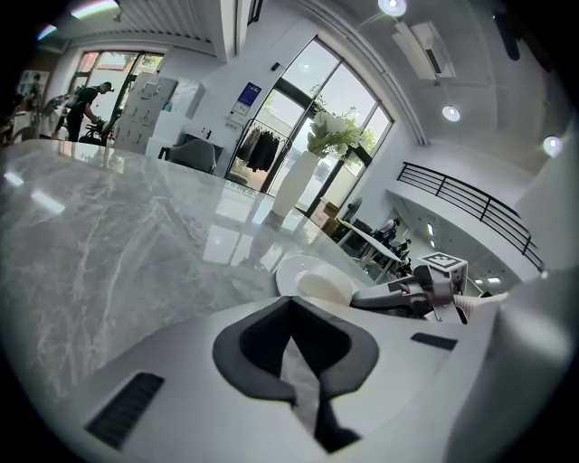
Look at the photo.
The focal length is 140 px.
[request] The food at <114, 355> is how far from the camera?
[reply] I'd need a view that shows the food, and this one doesn't.
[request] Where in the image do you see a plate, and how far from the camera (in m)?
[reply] <299, 269>, 0.23 metres
